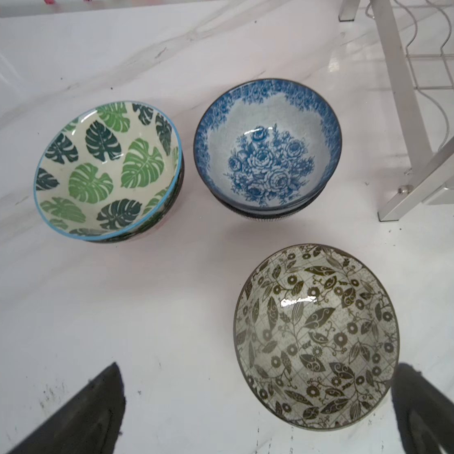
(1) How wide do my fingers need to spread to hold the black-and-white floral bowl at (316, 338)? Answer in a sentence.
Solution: The black-and-white floral bowl at (316, 338) is approximately 11.3 cm in width.
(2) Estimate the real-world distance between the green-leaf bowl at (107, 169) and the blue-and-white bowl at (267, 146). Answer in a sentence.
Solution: Between the green-leaf bowl at (107, 169) and the blue-and-white bowl at (267, 146), the distance is 15.5 cm.
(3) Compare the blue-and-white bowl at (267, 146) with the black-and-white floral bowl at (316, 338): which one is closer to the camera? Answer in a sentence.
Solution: Of the blue-and-white bowl at (267, 146) and the black-and-white floral bowl at (316, 338), the one in front from the camera's view is the black-and-white floral bowl.
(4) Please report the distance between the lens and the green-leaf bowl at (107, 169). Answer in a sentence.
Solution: Measured from the camera, the green-leaf bowl at (107, 169) is 26.3 cm away.
